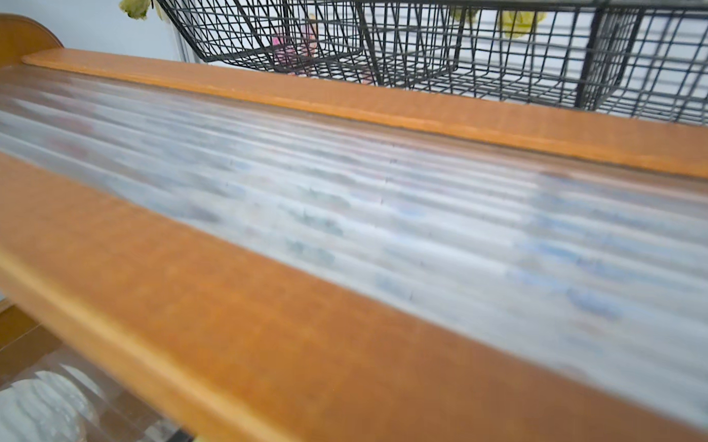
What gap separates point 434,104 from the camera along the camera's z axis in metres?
0.11

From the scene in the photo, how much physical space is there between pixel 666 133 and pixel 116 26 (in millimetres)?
664

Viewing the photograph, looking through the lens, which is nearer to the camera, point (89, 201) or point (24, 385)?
point (89, 201)

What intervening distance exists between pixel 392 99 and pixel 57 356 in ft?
0.77

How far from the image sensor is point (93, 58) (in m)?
0.17

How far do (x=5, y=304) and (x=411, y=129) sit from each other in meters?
0.25

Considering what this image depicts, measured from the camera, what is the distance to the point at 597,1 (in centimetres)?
11.8

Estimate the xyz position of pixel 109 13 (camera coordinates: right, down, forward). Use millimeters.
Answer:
(-359, -281, 514)

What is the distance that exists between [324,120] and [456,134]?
0.130ft

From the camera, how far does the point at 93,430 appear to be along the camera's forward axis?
0.16 metres

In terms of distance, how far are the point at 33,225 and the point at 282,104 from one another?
8.1cm

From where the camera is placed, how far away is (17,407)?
167 millimetres

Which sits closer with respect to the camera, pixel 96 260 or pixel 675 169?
pixel 96 260

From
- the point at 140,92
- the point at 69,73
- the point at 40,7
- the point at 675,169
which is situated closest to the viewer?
the point at 675,169

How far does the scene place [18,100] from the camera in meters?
0.13

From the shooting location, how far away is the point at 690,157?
77mm

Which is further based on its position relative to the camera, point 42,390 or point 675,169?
point 42,390

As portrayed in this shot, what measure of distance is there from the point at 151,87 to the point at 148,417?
14.9 cm

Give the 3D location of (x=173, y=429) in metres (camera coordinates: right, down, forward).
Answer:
(-0.090, 0.098, 0.163)

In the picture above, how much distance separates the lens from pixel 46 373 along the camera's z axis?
0.18m

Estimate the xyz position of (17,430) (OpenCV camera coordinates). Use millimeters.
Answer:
(-166, 96, 158)

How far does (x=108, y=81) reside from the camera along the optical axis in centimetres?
14.8

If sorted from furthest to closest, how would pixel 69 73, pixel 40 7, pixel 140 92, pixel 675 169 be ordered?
pixel 40 7 > pixel 69 73 > pixel 140 92 > pixel 675 169
